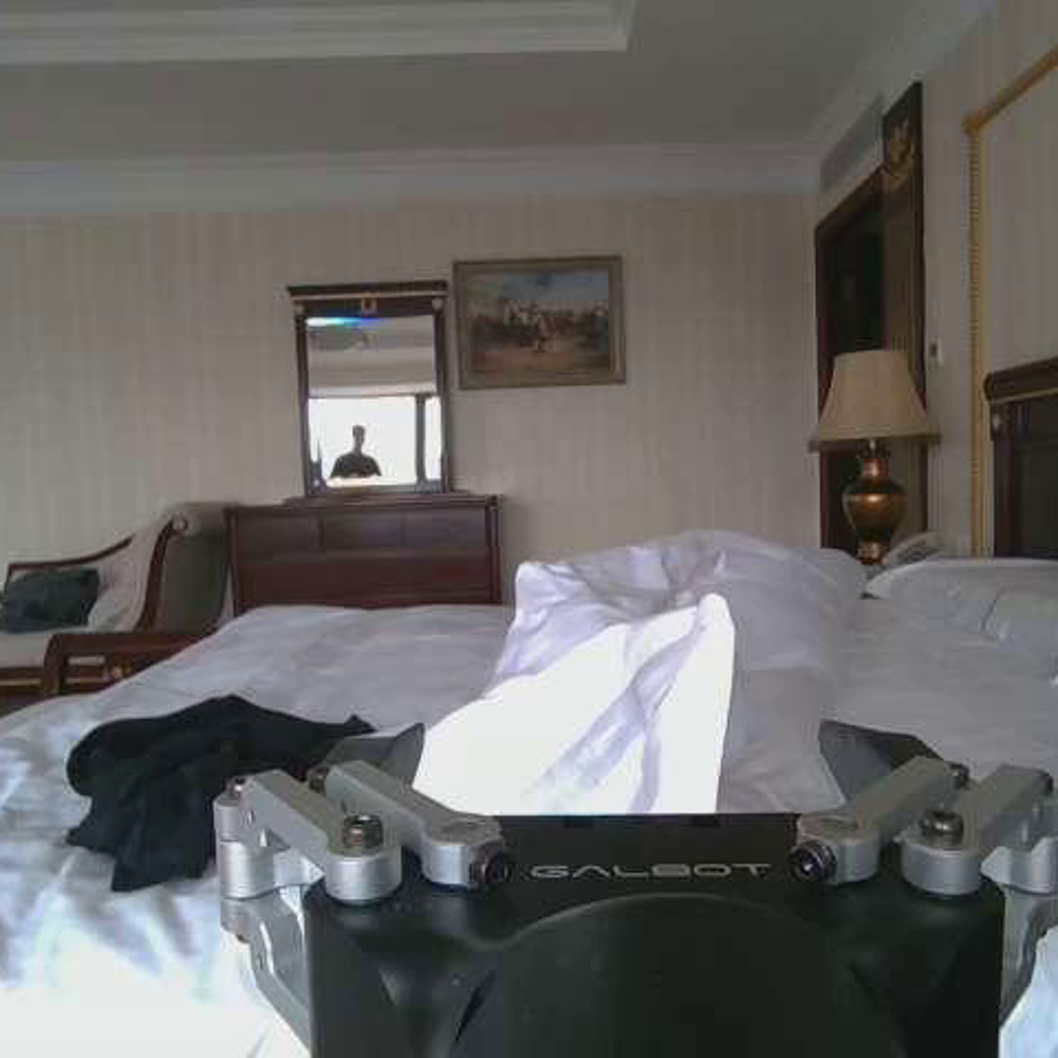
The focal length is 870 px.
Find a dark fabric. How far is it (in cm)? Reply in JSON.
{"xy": [40, 600], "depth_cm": 358.3}
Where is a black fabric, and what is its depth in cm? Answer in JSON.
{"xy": [155, 772], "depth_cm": 80.5}
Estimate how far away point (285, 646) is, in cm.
165.9
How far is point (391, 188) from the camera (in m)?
4.081
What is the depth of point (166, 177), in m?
4.027
